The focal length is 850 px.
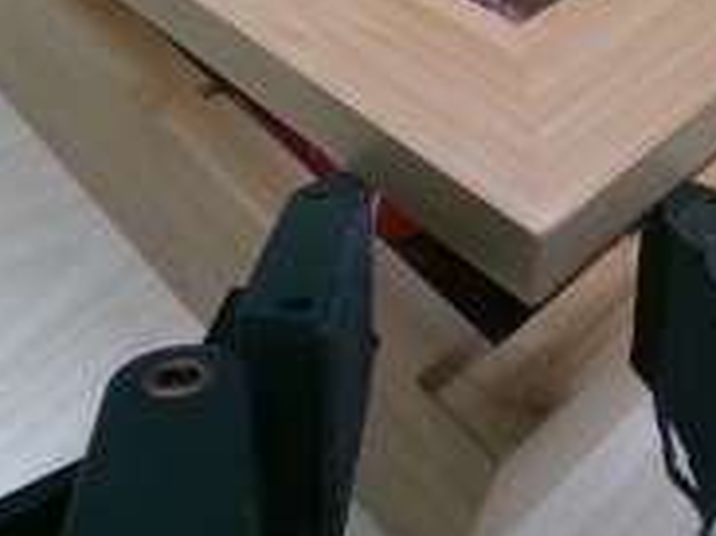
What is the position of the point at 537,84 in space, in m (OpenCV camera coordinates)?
(0.020, -0.020, 0.092)

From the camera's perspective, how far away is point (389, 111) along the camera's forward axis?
91 millimetres

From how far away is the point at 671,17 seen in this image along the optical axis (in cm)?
9.7

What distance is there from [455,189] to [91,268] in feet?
0.500

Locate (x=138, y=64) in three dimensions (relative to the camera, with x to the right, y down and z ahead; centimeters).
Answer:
(-3.8, -3.5, 14.9)

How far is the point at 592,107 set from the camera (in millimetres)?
89

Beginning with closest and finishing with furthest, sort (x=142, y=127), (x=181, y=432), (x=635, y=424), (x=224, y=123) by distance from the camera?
(x=181, y=432) → (x=224, y=123) → (x=142, y=127) → (x=635, y=424)

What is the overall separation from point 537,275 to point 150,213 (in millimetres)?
122

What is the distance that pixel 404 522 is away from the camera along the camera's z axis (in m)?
0.167

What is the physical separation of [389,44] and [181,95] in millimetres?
57

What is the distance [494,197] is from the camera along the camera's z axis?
83 mm

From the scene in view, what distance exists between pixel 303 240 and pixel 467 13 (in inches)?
1.41

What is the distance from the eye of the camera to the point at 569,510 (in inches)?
7.28

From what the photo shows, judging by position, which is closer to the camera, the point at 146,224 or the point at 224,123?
the point at 224,123

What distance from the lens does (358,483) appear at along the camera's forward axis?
17.6 cm

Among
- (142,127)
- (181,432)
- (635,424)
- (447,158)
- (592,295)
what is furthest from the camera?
(635,424)

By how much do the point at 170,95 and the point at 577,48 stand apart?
7.5 centimetres

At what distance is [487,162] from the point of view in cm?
8.6

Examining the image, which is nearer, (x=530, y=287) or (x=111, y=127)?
(x=530, y=287)

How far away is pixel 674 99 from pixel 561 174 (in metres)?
0.018

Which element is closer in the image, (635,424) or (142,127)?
(142,127)

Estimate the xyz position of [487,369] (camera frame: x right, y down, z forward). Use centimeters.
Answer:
(1.8, 1.4, 12.0)

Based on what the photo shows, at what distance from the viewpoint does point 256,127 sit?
13.7cm
